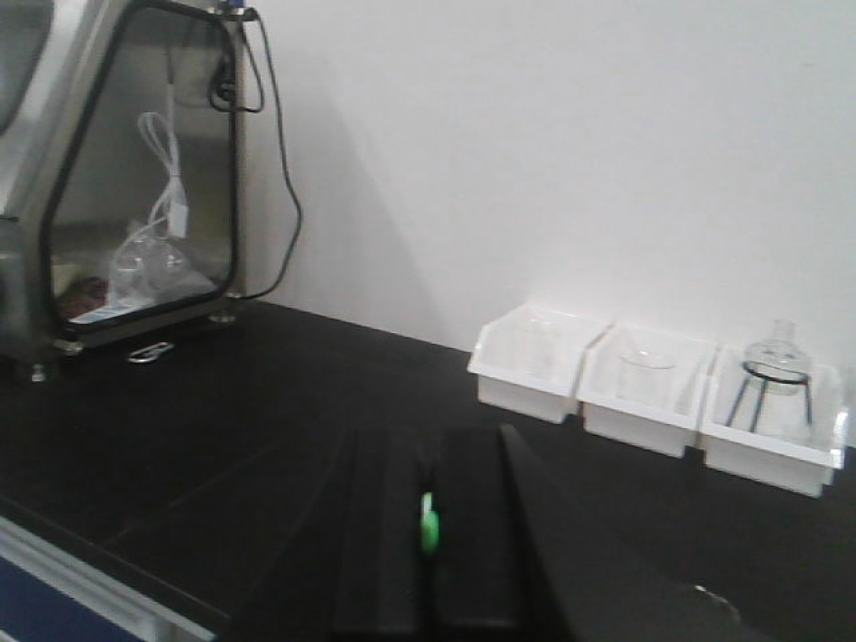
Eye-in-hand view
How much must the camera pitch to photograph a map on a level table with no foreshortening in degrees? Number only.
73

